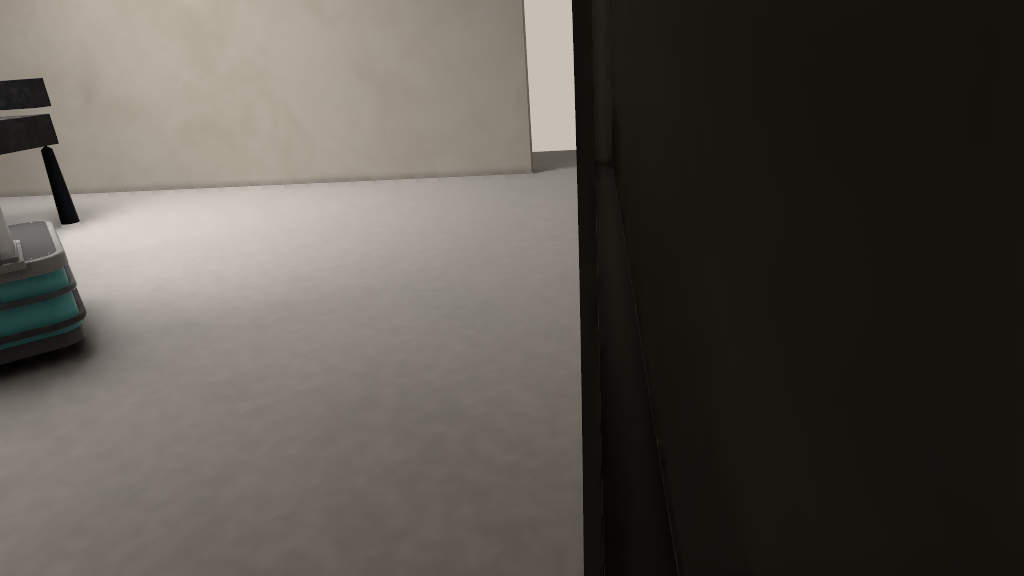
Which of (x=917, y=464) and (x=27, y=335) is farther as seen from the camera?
(x=27, y=335)

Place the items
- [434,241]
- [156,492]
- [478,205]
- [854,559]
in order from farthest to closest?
[478,205]
[434,241]
[156,492]
[854,559]

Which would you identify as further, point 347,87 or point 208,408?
point 347,87

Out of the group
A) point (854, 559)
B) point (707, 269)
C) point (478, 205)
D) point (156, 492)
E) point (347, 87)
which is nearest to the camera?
point (854, 559)

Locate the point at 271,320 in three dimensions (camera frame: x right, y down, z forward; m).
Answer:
(-0.672, 0.091, 1.762)

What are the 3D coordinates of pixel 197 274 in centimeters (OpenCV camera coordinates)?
(-109.8, -4.7, 220.4)

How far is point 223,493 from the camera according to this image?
3.482 feet

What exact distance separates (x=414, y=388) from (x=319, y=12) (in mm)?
2728

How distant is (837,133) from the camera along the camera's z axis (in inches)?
10.26

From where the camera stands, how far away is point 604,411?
1216 mm

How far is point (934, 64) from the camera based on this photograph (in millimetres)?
185

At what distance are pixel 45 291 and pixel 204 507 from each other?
887 mm

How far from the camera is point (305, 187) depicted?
141.22 inches

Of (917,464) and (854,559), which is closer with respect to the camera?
(917,464)

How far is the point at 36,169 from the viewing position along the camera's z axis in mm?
3874

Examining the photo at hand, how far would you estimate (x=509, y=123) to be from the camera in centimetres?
343.7

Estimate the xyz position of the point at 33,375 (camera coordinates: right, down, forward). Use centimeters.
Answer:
(-116.5, 21.3, 153.7)

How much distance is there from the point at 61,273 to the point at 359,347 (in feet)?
2.523

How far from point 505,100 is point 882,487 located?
335.3cm

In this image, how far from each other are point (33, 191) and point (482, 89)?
2.912m

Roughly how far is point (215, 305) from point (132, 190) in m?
2.494

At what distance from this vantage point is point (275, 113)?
11.714ft

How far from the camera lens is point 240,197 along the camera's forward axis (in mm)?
3443
